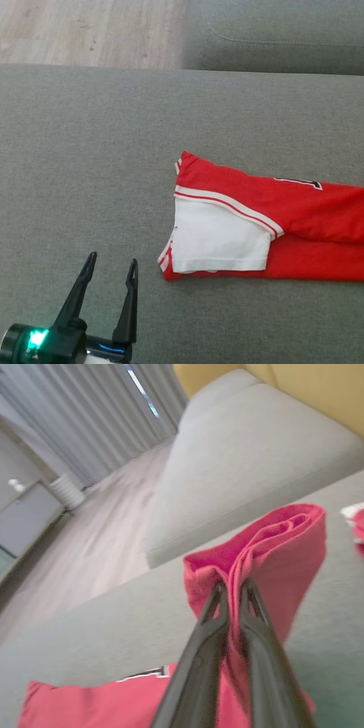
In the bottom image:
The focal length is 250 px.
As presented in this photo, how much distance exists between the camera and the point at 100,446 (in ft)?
12.241

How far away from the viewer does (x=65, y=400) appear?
3452 mm

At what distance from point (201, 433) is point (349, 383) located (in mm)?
594

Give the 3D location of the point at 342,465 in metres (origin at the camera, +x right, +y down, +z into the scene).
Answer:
(0.302, -0.155, 0.433)

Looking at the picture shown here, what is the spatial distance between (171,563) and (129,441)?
3.573 m

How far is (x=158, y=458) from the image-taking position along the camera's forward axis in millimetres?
2889

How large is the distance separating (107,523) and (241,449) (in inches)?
67.83

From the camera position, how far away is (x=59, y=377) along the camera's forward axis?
330.2 cm

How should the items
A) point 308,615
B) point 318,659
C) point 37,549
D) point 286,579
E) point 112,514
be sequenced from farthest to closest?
point 37,549 → point 112,514 → point 308,615 → point 318,659 → point 286,579

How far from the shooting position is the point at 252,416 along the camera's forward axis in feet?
2.624

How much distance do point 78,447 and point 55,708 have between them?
4.011m

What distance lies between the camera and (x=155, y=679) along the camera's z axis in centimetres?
23.5

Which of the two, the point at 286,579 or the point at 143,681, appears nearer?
the point at 286,579

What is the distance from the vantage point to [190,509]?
57.8 centimetres

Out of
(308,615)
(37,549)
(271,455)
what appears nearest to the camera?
(308,615)

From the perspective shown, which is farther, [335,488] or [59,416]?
[59,416]

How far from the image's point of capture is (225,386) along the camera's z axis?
5.296 ft

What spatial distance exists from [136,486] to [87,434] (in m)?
1.653

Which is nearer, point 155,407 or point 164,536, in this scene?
point 164,536

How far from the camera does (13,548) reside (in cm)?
233.4

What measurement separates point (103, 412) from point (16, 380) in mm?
1004

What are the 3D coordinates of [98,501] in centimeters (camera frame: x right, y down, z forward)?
(-88.4, -47.9, 297.8)

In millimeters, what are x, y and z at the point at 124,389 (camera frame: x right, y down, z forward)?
(-667, -1872, 3282)
